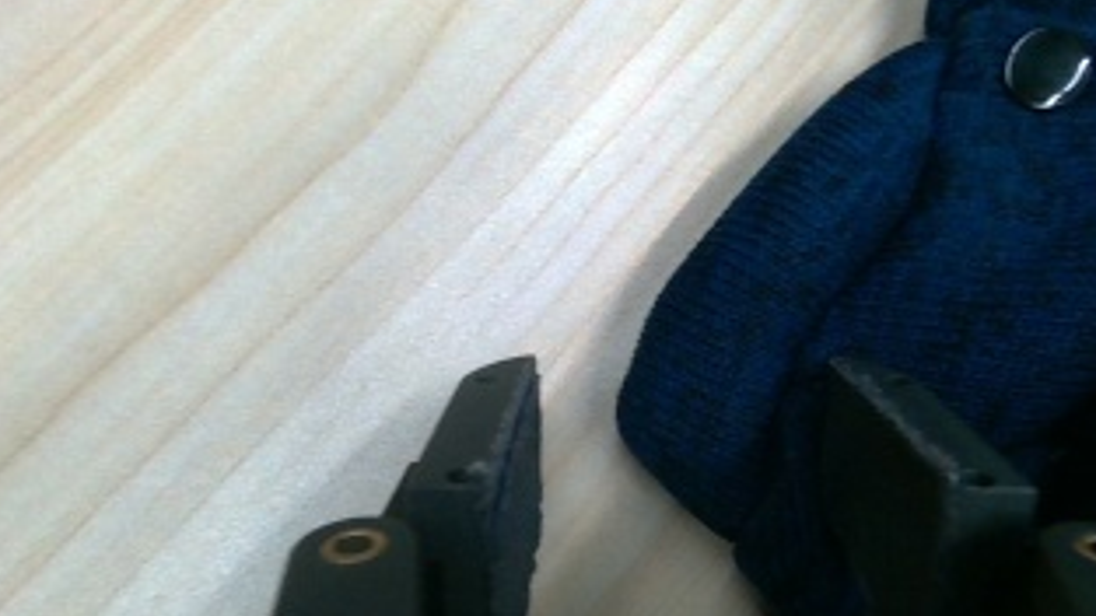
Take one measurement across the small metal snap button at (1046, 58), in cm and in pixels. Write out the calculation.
Physical size ~ 1.2 cm
Endpoints: (1046, 29), (1046, 110)
Size in the image = 110 - 29 = 81 px
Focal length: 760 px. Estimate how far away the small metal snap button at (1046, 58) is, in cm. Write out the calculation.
Depth = focal length * physical size / size in the image = 760 * 1.2 / 81 = 11.3 cm
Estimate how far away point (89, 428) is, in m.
0.112
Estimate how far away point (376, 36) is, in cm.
13.2
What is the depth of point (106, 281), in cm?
11.8
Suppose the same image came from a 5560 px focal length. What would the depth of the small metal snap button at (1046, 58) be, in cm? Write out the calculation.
Depth = focal length * physical size / size in the image = 5560 * 1.2 / 81 = 82.4 cm
